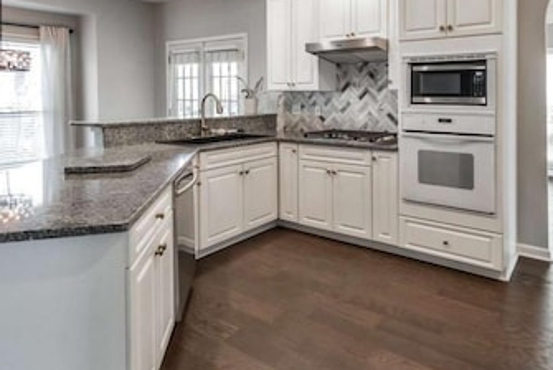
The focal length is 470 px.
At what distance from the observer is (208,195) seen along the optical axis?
386 centimetres

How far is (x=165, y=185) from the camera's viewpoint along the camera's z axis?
219 centimetres

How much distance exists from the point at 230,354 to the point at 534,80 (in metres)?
2.94

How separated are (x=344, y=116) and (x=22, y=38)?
409cm

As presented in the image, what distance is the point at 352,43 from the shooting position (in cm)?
394

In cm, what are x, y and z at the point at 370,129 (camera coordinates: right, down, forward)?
(96, -55, 458)

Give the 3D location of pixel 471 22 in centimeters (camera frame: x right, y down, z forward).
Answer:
(136, -113, 312)

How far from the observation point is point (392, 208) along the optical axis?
146 inches

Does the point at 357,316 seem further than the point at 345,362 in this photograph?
Yes

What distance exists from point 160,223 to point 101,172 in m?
0.52

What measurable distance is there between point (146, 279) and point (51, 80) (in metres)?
5.23

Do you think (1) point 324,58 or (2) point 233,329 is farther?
(1) point 324,58

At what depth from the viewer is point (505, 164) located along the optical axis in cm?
314

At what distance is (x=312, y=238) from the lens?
14.0ft

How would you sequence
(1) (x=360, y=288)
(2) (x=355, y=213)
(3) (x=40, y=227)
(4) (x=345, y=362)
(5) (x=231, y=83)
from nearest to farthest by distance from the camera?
(3) (x=40, y=227) → (4) (x=345, y=362) → (1) (x=360, y=288) → (2) (x=355, y=213) → (5) (x=231, y=83)

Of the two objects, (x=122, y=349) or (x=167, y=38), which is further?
(x=167, y=38)

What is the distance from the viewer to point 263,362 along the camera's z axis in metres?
2.26

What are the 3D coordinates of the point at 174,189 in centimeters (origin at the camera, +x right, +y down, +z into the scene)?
(-51, 2, 253)

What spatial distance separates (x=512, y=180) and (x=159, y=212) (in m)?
2.49

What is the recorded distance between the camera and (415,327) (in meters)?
2.52

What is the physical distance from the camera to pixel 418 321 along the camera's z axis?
102 inches

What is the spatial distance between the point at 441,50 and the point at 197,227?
7.51ft

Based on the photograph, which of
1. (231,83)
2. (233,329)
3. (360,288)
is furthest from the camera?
(231,83)
